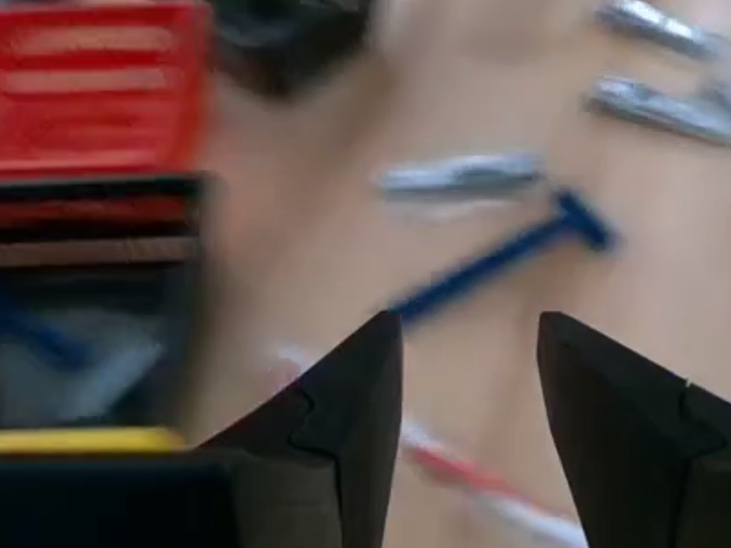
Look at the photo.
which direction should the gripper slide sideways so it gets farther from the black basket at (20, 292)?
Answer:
right
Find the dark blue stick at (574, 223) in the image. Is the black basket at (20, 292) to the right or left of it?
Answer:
left
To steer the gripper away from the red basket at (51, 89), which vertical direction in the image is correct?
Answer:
down
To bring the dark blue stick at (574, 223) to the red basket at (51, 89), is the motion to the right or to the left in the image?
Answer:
left
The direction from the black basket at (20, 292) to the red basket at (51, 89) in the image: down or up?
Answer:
up
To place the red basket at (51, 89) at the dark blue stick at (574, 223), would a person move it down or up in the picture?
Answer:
down
